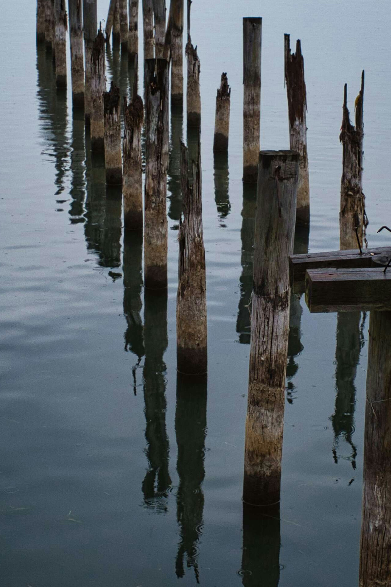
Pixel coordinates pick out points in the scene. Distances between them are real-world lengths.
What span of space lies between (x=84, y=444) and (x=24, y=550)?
4.57 ft

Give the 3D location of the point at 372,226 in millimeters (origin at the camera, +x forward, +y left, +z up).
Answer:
(13091, -2455, 932)

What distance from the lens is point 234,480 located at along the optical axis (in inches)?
287

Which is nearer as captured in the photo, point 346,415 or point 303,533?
point 303,533

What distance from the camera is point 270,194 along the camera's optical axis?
590cm

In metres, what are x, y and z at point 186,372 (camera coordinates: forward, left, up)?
(8.71, 0.08, -0.72)

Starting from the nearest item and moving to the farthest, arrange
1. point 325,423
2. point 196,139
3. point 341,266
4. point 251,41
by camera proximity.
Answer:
point 341,266 → point 325,423 → point 251,41 → point 196,139

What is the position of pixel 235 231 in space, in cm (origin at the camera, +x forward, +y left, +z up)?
(1342, -57, 88)

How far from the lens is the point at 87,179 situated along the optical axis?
51.2ft

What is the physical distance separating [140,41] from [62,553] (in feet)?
96.9

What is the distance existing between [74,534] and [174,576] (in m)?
0.81

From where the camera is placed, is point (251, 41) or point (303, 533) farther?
point (251, 41)

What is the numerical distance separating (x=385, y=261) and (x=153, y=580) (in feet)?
9.45

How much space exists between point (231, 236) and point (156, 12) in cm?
912

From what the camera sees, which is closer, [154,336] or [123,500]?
[123,500]

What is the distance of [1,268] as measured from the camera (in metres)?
11.5

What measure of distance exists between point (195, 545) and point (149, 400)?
215 cm

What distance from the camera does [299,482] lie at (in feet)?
23.6

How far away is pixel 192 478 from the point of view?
7.35 metres

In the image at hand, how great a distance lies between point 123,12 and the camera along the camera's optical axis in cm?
2852

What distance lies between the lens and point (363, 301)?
4168 mm

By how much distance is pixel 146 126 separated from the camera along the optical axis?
10225 millimetres

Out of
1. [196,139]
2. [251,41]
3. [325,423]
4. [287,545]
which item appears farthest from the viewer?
[196,139]
